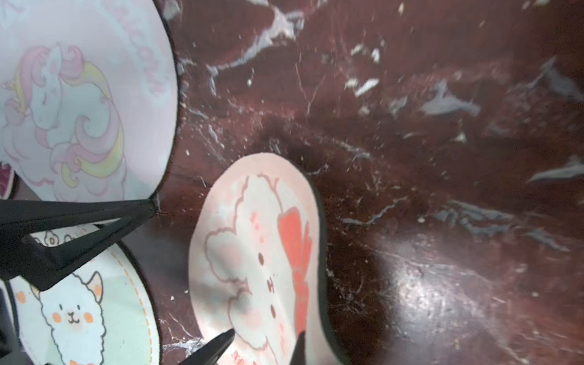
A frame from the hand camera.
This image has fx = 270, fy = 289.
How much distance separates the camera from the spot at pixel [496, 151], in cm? around 11.7 cm
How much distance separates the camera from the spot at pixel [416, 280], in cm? around 13.8 cm
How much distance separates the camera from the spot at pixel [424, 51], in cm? around 12.3 cm
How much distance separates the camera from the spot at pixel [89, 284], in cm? around 23.2 cm
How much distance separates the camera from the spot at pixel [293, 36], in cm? around 14.5 cm
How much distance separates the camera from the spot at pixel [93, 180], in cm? around 21.3 cm
